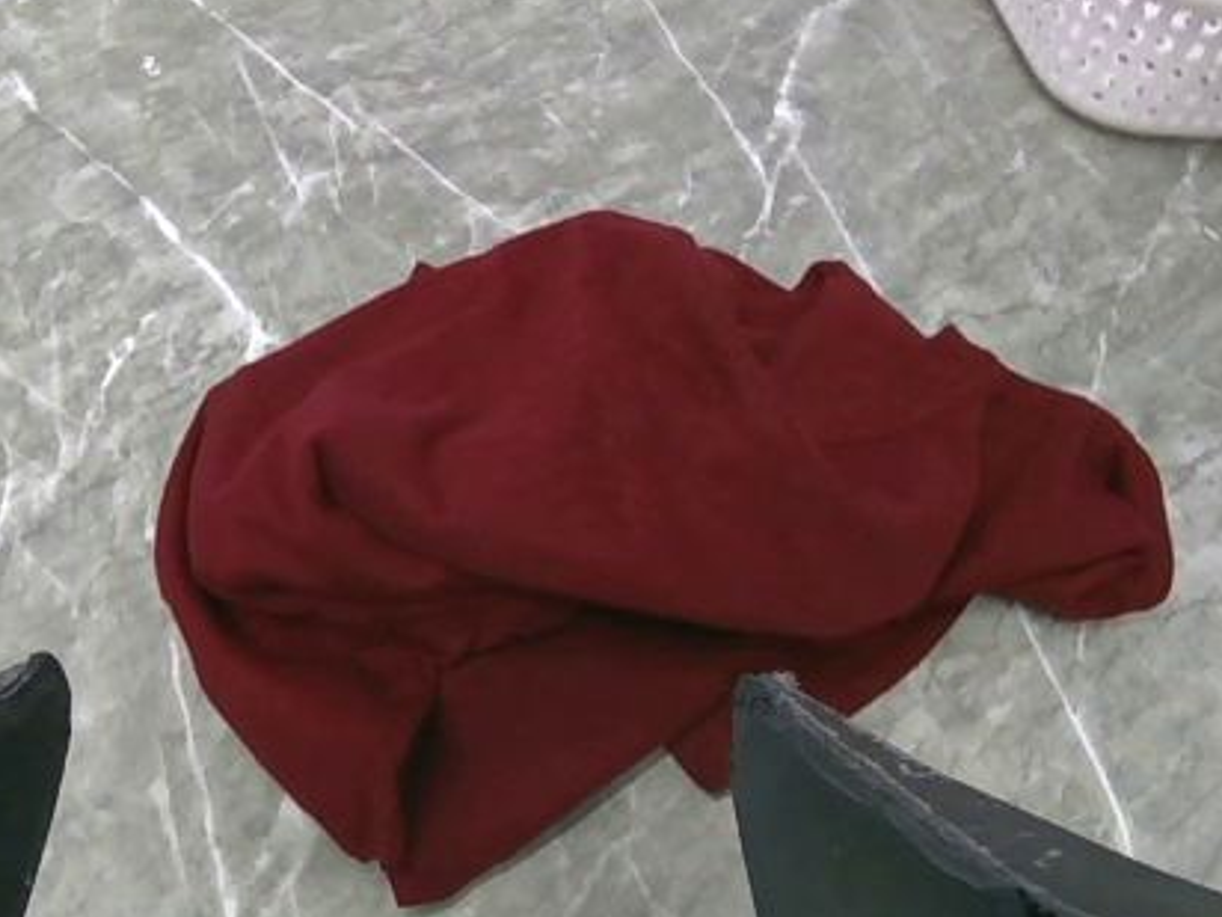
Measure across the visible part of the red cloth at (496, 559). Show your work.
Physical size ≈ 28.4 cm
Edges: (202, 684), (983, 353)
Apparent size = √((983 − 202)² + (684 − 353)²) = 848 px
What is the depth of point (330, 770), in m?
0.33
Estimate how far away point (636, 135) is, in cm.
51.8
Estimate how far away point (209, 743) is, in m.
0.38
